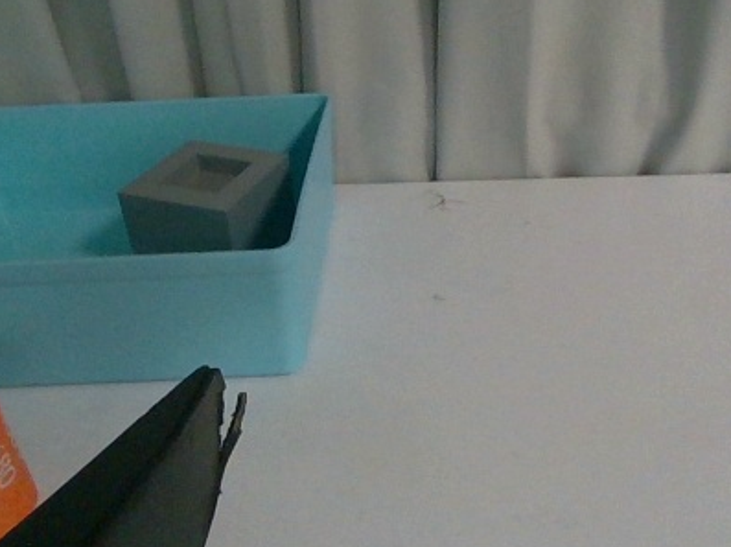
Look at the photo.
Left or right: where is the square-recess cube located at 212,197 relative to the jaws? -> Left.
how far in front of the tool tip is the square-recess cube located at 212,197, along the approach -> 360 mm.
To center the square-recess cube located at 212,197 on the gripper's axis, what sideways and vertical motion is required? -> 159 mm to the left and 175 mm down.
